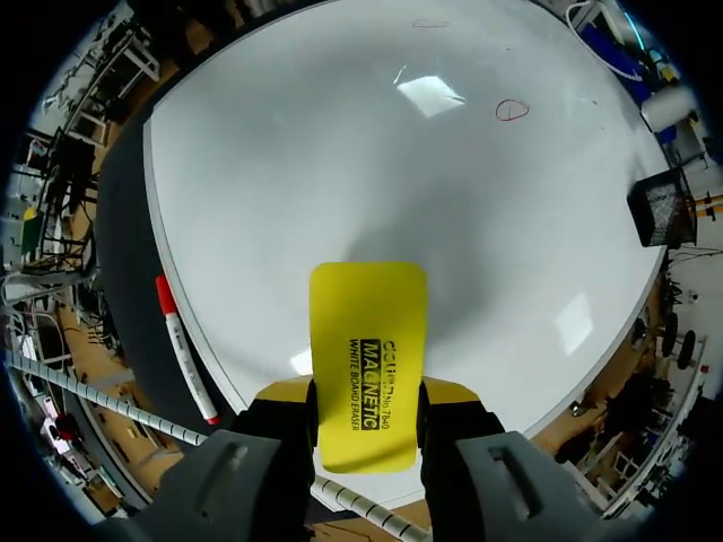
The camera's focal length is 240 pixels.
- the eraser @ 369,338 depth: 87 millimeters.
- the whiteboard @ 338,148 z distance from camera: 157 millimeters.
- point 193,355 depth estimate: 166 millimeters.
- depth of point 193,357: 166 millimeters.
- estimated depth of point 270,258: 158 millimeters.
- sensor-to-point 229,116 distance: 162 millimeters.
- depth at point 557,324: 149 millimeters.
